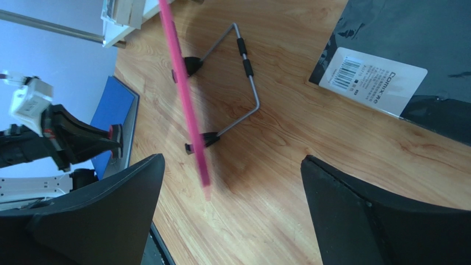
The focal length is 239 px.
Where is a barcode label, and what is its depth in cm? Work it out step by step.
Position in the image: (376, 83)
Edge pixels: (330, 62), (414, 94)
Apparent size = sqrt((414 - 330)^2 + (94 - 62)^2) = 90 px
Real size ≈ 7.9 cm
Distance = focal length * real size / apparent size = 239 * 7.9 / 90 = 21.0 cm
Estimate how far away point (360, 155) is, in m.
0.234
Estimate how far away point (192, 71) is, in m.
0.461
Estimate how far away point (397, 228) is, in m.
0.062
